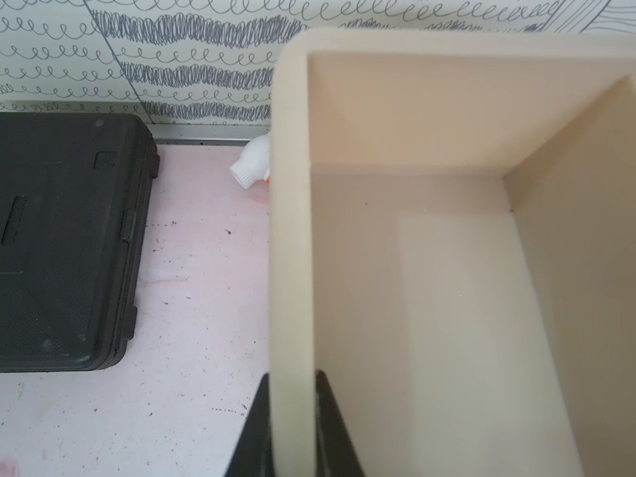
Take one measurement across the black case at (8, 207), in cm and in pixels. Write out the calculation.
True span: about 23.1 cm
Endpoints: (6, 371), (10, 113)
Span in pixels = sqrt((10 - 6)^2 + (371 - 113)^2) = 258 px
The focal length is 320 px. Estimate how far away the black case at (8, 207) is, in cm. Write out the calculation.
Depth = focal length * true span / span in pixels = 320 * 23.1 / 258 = 28.7 cm
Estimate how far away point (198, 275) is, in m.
0.341
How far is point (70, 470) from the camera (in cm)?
28.0
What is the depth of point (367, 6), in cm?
28.0
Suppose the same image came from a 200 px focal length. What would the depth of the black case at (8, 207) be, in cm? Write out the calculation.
Depth = focal length * true span / span in pixels = 200 * 23.1 / 258 = 17.9 cm
